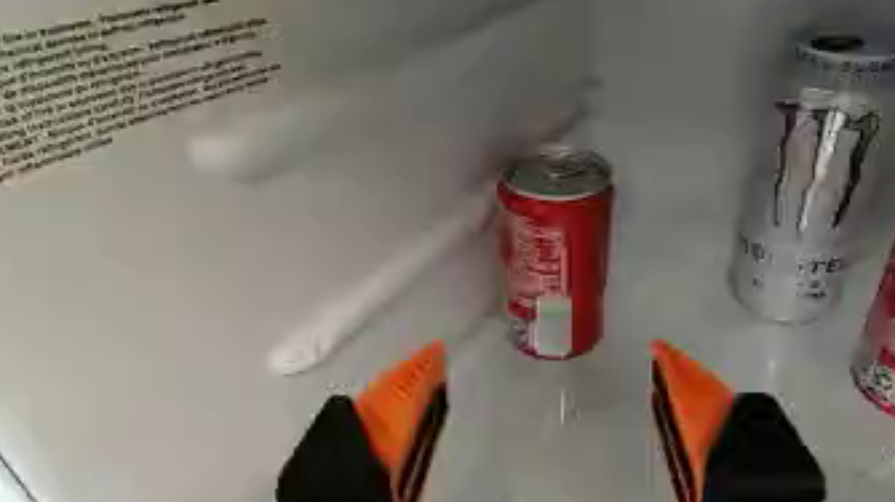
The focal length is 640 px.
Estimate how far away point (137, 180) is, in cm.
17.2
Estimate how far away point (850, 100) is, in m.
0.290
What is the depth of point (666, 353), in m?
0.185
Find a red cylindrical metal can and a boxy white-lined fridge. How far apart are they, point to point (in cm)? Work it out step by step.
Red cylindrical metal can: pixel (551, 263), depth ≈ 30.6 cm
Boxy white-lined fridge: pixel (41, 316), depth ≈ 16.0 cm
Offset across the image ≈ 13.1 cm
Depth offset = 30.6 - 16.0 = 14.6 cm
Total distance = √(offset across the image² + depth offset²) = √(13.1² + 14.6²) = 19.6 cm
